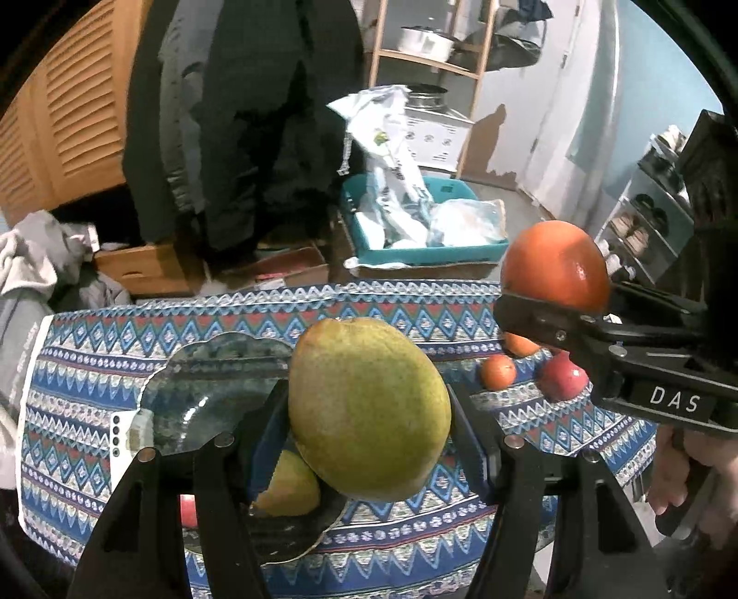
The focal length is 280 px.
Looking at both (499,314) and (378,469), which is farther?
(499,314)

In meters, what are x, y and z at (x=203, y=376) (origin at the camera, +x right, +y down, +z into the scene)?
(-0.197, 0.079, 0.293)

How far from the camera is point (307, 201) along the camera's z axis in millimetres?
569

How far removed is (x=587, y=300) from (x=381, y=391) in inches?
4.00

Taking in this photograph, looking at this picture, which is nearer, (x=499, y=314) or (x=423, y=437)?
(x=423, y=437)

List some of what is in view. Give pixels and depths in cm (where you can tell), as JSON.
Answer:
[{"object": "large green-yellow mango", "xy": [369, 410], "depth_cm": 7.9}, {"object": "red apple", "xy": [565, 380], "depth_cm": 31.1}, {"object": "smaller yellow fruit", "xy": [288, 489], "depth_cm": 19.9}, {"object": "glass plate", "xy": [208, 392]}]

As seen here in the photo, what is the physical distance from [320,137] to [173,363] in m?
0.456

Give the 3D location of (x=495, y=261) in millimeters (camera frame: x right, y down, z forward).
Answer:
(301, -116, 609)

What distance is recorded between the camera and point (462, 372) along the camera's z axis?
35.3 cm

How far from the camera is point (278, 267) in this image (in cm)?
71.5

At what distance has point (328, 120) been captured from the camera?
0.432m

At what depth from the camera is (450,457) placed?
0.274 meters

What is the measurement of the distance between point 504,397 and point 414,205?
15.81 inches

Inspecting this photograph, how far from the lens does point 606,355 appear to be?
7.1 cm

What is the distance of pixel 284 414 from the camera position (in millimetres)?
92

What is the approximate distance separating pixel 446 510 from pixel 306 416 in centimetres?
24.4

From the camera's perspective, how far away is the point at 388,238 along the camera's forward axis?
582 mm

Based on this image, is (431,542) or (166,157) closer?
(431,542)
